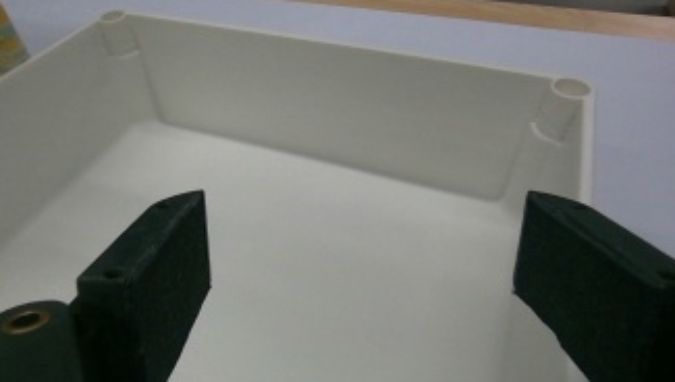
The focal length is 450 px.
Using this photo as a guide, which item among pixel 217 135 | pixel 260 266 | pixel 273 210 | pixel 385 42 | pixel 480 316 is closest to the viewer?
pixel 480 316

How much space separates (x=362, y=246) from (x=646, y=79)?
0.882ft

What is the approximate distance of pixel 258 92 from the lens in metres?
0.289

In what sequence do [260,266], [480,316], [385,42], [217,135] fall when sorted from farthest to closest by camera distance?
[385,42] > [217,135] > [260,266] > [480,316]

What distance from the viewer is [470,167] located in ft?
0.866

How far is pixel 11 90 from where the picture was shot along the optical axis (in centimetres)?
24.3

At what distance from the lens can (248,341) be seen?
0.695 ft

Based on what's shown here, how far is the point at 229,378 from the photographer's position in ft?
0.655

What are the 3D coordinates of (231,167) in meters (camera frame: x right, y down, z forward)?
(-0.071, -0.016, 0.299)

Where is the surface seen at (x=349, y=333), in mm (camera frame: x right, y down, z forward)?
(6, 67, 213)

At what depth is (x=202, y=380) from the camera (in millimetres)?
199

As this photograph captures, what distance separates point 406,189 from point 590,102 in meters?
0.111

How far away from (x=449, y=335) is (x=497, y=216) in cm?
8.4

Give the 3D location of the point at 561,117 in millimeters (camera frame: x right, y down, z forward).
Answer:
(109, -36, 222)

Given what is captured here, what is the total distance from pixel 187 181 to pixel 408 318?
16.4 centimetres

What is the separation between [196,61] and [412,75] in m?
0.143

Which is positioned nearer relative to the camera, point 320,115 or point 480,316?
point 480,316

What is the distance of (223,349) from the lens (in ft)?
0.686

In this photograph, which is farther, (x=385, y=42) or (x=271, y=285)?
(x=385, y=42)

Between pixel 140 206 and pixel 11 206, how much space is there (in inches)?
2.81

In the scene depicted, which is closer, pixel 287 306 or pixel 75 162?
pixel 287 306

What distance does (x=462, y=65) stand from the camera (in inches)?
9.09

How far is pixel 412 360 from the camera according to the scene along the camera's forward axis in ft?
0.663
